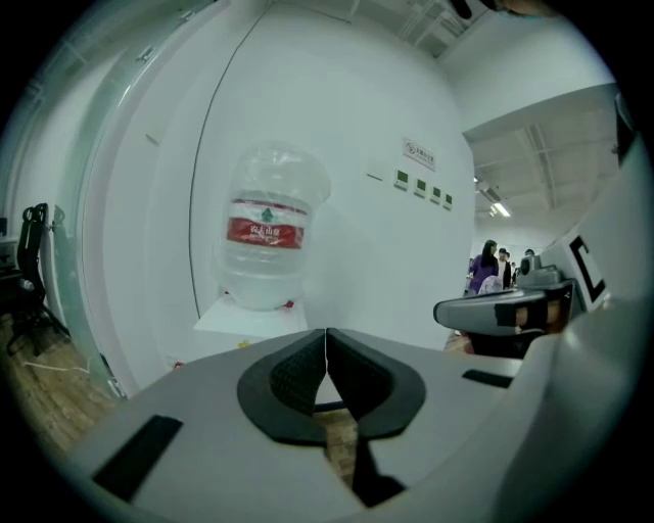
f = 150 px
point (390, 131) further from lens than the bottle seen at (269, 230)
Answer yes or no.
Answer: Yes.
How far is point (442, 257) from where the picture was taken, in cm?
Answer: About 78.8 cm.
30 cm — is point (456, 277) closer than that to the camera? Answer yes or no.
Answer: No.
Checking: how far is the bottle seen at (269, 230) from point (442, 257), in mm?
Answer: About 943 mm.
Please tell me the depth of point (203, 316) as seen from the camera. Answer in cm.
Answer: About 33.2 cm.
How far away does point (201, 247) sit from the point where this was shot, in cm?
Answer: About 47.5 cm.
